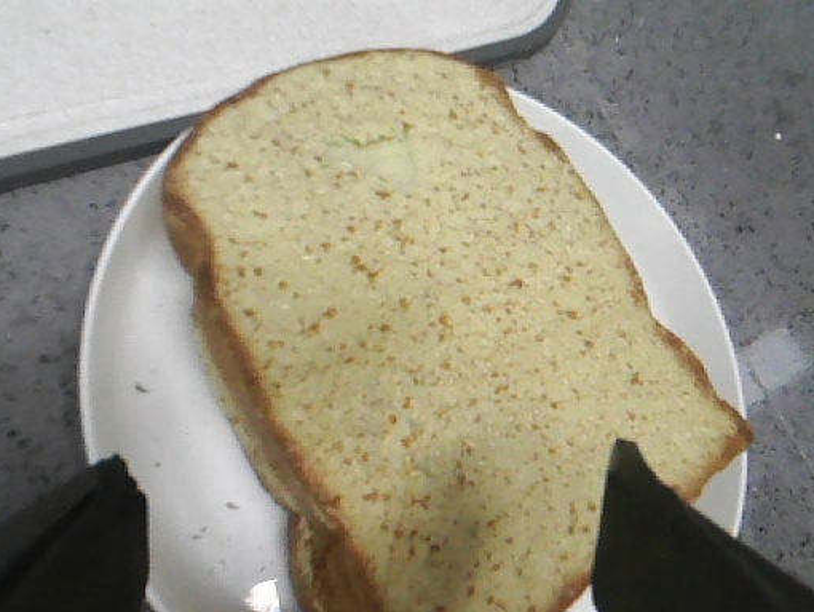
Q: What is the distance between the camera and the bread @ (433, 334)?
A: 180 millimetres
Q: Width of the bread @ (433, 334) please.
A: 109 millimetres
